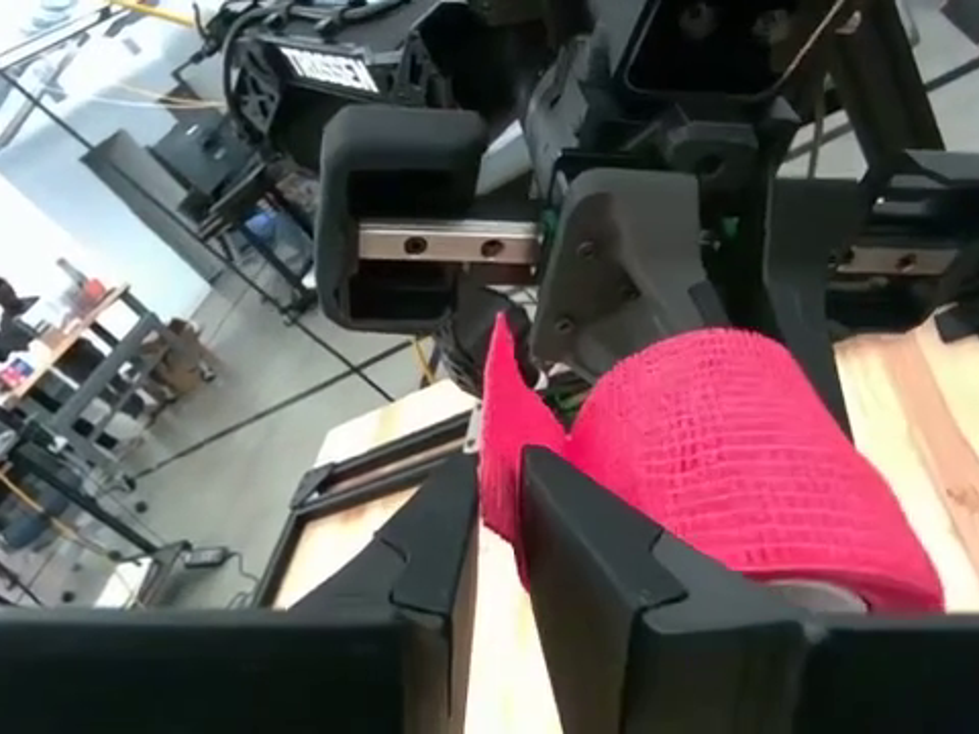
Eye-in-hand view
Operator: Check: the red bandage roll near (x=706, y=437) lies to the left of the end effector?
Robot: No.
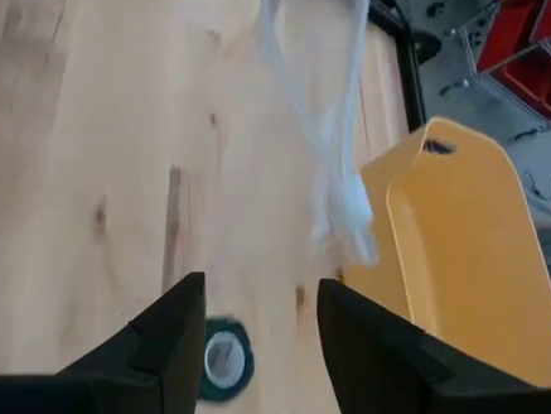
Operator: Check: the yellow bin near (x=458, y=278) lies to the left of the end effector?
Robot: No.
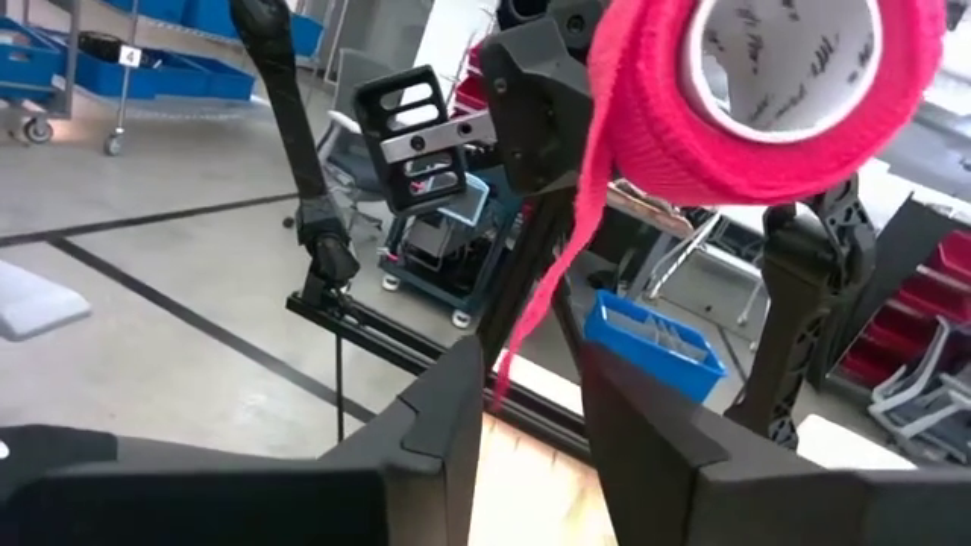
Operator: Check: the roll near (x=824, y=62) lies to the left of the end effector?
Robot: No.
